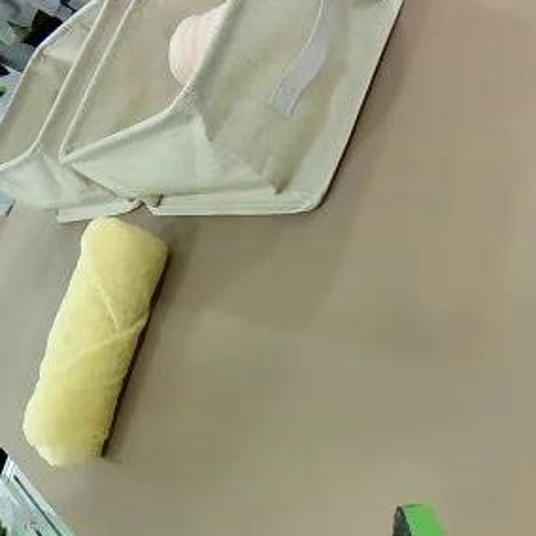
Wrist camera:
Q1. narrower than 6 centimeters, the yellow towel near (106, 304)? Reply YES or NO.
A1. NO

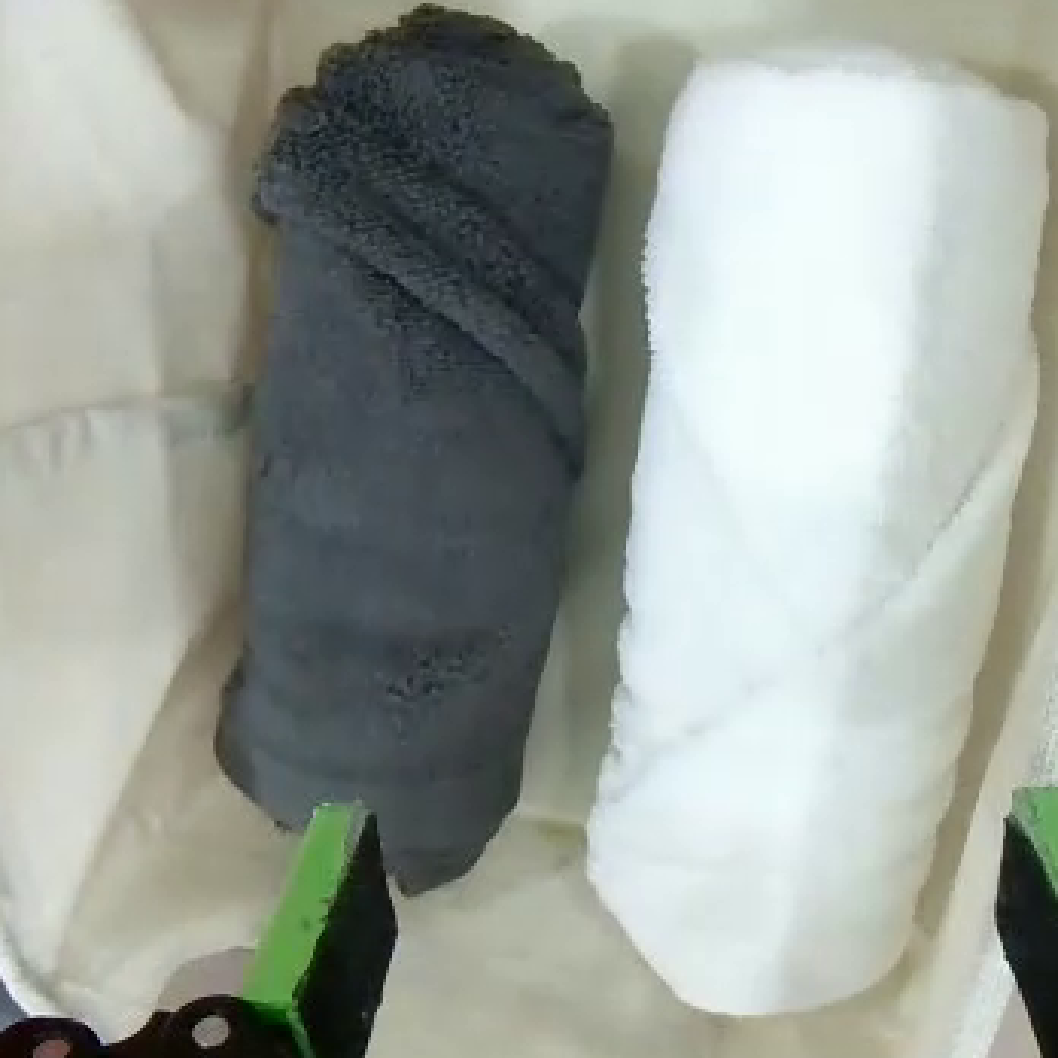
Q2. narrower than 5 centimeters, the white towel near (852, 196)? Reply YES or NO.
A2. NO

